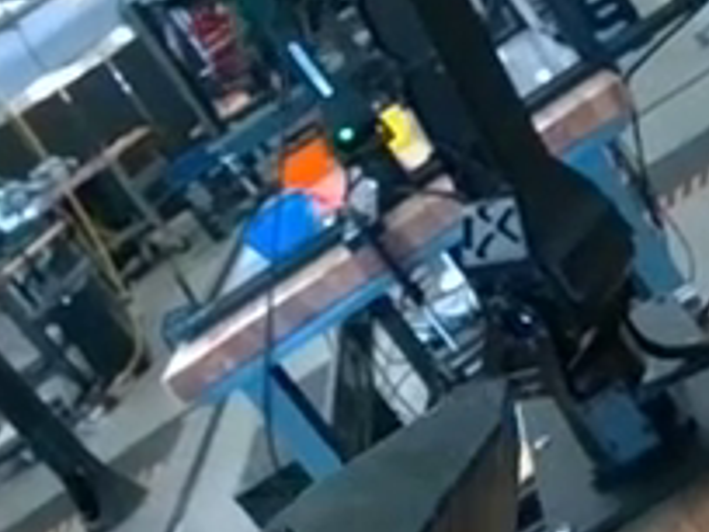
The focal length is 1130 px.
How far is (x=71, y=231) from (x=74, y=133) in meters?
0.503

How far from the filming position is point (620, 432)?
0.581 meters

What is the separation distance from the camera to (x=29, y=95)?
5.924m

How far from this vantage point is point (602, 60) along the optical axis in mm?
1717

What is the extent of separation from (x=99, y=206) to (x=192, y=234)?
0.510 metres

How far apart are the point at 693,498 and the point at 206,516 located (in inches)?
132.79

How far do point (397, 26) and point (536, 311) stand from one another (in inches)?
6.15

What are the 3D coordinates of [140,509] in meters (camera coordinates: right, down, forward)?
(-0.726, 0.867, 4.324)

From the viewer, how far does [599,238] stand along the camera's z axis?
56.4 centimetres

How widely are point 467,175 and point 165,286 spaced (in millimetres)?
5966

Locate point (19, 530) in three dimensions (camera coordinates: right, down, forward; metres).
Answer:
(-1.341, 1.097, 5.150)

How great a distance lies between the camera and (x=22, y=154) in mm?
6050

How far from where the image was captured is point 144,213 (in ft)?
20.479

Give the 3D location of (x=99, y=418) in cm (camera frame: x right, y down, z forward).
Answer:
(-119.2, 74.4, 595.7)

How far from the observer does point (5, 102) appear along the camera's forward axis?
5916 millimetres

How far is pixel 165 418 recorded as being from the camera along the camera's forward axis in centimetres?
527.7

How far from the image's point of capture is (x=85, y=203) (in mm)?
6190

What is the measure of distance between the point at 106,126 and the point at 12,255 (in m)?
0.767
